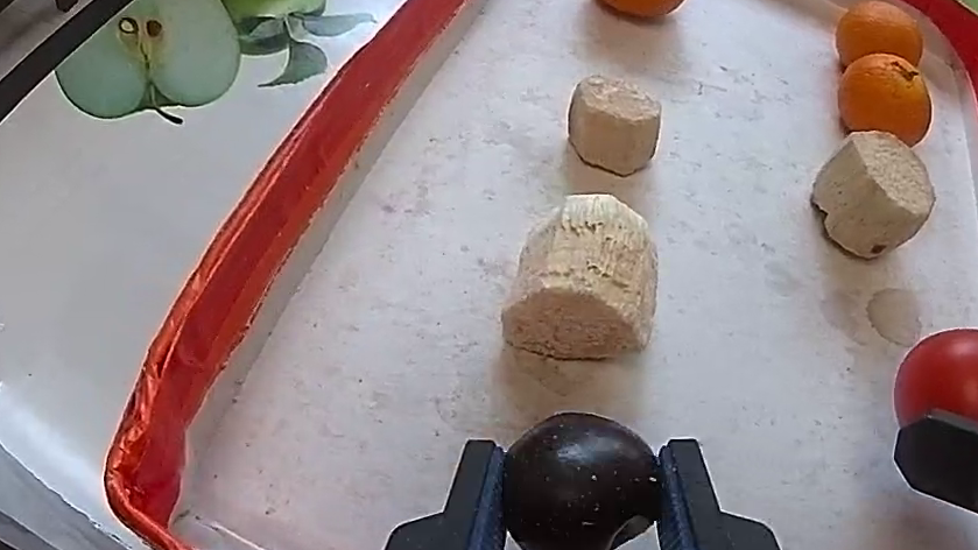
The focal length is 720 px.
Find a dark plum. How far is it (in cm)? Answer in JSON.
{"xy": [578, 477], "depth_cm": 11.2}
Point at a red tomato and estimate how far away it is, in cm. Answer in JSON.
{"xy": [961, 372], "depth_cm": 14.1}
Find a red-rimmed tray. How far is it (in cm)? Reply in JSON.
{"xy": [216, 308], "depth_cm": 12.4}
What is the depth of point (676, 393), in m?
0.166
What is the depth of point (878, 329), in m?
0.193
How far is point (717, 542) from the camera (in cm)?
9.2
